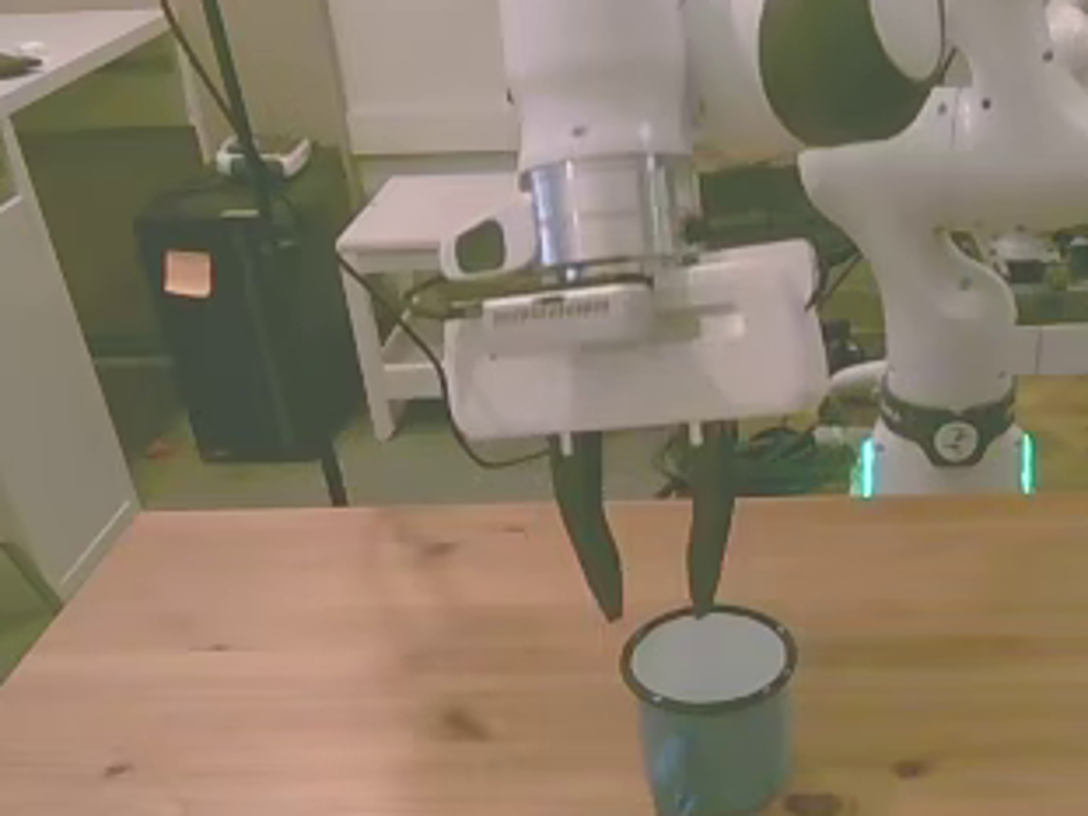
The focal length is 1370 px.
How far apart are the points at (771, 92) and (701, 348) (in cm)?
12.6
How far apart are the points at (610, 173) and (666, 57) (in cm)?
6.2
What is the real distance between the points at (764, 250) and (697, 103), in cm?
9.6
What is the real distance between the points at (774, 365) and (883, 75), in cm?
14.3
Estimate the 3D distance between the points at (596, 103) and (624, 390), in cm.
13.3
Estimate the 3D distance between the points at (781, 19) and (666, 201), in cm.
9.8
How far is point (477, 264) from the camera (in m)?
0.676
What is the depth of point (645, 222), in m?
0.641
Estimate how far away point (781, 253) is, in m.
0.646
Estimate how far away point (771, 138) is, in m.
0.684
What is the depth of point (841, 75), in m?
0.633
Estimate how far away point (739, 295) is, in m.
0.644
